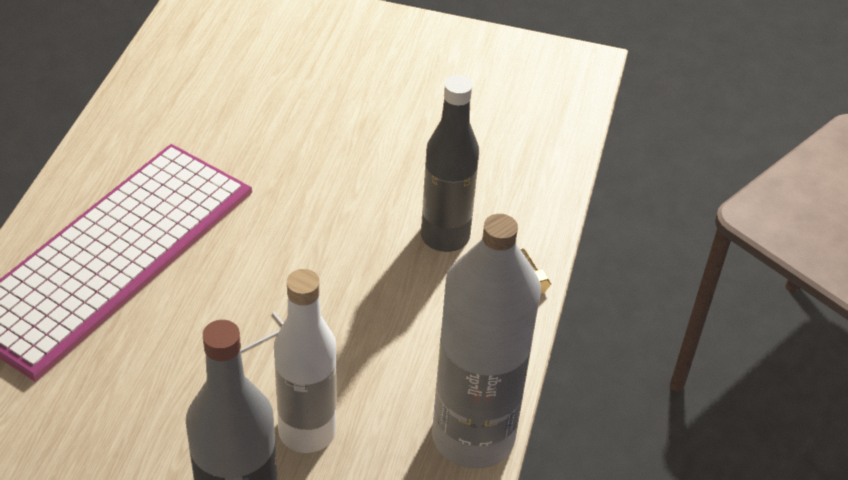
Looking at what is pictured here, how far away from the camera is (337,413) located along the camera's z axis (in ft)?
4.48

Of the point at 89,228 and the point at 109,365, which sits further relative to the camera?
the point at 89,228

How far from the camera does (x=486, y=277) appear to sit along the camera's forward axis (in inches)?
45.19

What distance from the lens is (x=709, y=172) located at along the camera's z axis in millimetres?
2905

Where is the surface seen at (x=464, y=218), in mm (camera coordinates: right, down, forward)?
(47, -25, 1503)

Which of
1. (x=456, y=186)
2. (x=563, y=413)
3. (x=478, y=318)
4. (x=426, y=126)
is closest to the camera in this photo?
(x=478, y=318)

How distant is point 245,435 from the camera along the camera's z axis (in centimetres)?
110.3

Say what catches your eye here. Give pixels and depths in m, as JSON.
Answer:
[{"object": "bottle", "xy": [451, 172], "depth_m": 1.441}]

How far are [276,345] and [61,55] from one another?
2.04 m

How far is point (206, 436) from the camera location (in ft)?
3.62

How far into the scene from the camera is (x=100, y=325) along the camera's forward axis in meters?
1.43

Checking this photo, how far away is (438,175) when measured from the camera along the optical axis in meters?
1.45

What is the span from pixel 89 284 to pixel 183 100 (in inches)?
13.56

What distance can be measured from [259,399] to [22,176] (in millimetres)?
1846

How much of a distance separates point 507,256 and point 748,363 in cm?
151.7

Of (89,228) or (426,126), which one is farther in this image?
(426,126)

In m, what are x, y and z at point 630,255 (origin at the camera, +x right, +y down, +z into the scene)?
(0.432, 0.032, 2.717)

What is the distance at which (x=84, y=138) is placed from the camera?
1.64 meters
